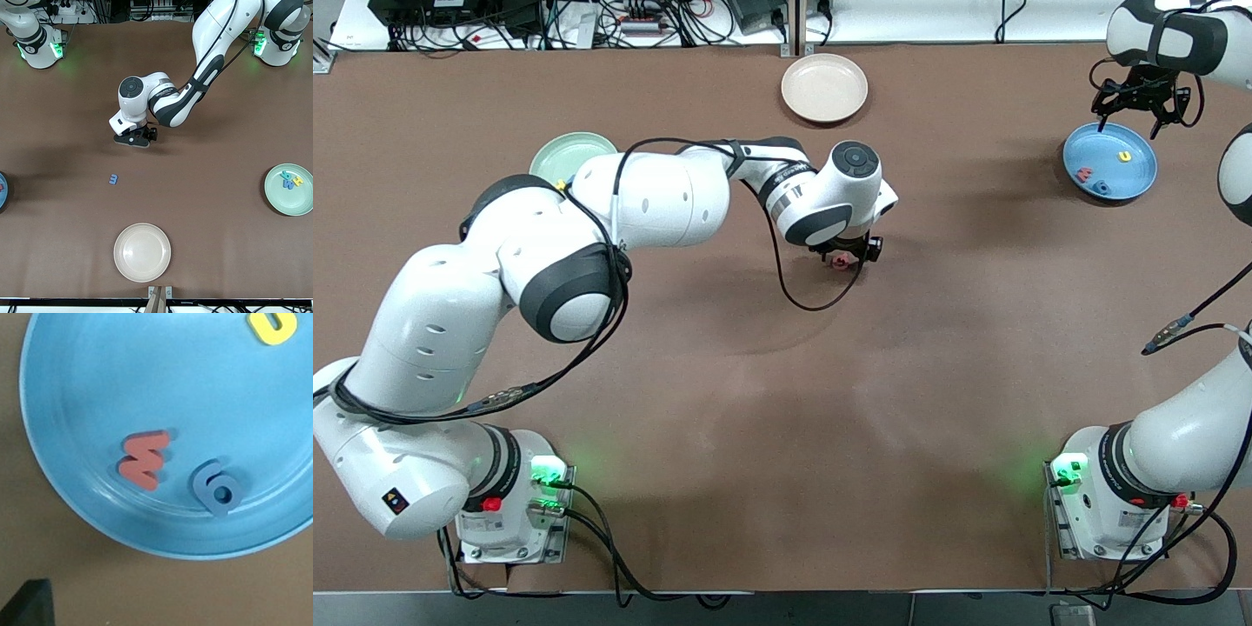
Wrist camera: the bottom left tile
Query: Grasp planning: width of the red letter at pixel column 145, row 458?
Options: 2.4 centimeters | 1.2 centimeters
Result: 2.4 centimeters
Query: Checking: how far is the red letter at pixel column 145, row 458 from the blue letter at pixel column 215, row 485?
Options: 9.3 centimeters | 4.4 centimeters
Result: 4.4 centimeters
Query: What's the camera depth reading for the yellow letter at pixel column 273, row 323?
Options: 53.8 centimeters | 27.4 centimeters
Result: 27.4 centimeters
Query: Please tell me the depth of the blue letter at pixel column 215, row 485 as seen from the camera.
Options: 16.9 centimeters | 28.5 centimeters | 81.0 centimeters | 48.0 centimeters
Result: 28.5 centimeters
